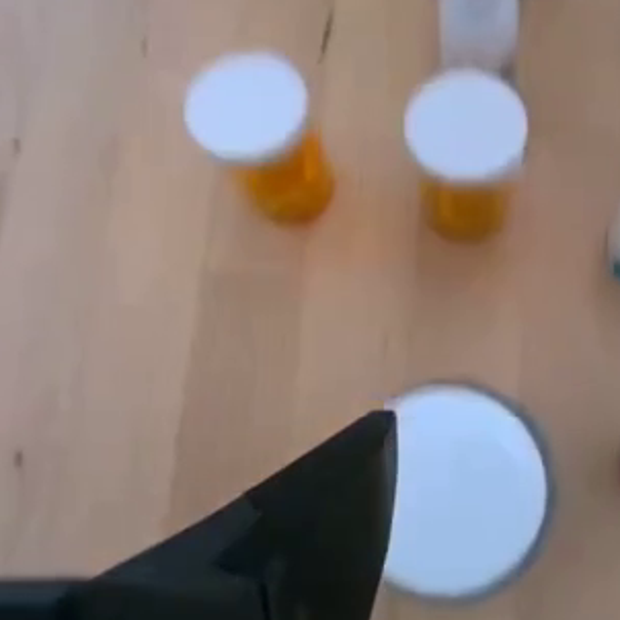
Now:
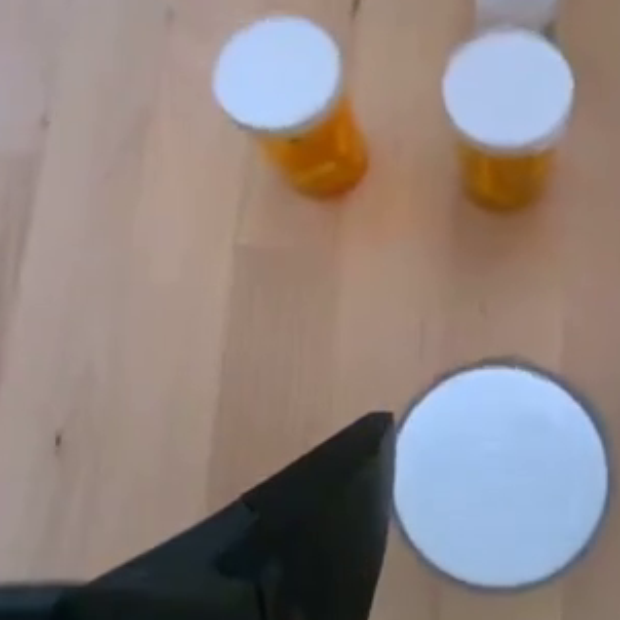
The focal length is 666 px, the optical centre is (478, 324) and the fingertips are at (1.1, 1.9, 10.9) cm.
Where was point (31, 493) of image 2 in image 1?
out of view
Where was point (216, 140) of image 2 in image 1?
[186, 166]
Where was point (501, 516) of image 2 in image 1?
[447, 528]
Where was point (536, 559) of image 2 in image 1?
[478, 571]
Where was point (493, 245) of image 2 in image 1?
[454, 272]
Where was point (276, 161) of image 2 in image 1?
[244, 189]
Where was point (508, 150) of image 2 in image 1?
[467, 184]
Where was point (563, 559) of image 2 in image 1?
[504, 571]
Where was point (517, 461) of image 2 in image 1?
[462, 476]
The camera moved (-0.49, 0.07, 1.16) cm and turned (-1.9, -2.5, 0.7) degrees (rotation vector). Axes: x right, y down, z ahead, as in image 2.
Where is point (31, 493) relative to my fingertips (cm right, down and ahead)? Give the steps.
Match in image 1: out of view, so can't triangulate
Estimated depth ≈ 26.3 cm
Right of the camera ≈ -17.9 cm
Down from the camera ≈ 6.8 cm
From the fingertips = (right, down, depth) - fingertips = (-17.9, 6.8, 26.3) - (1.1, 1.9, 10.9) = (-19.0, 4.9, 15.4) cm
Would closing now pinch that exact spot? no
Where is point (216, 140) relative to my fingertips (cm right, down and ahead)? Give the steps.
Match in image 1: (186, 166)
Lens distortion: small
Corrected for the turn = (186, 166) rotated by (1.9, 2.5, -0.7) degrees = (216, 149)
Shift in y = 149 - 140 = 9 px, too small to triangulate
Estimated depth ≈ 29.7 cm
Right of the camera = (x - centre x) * depth / focal length = (216 - 478) * 29.7 / 666 = -11.7 cm
Down from the camera = (y - centre y) * depth / focal length = (140 - 324) * 29.7 / 666 = -8.2 cm
From the fingertips = (right, down, depth) - fingertips = (-11.7, -8.2, 29.7) - (1.1, 1.9, 10.9) = (-12.8, -10.1, 18.8) cm
Would closing now pinch that exact spot? no
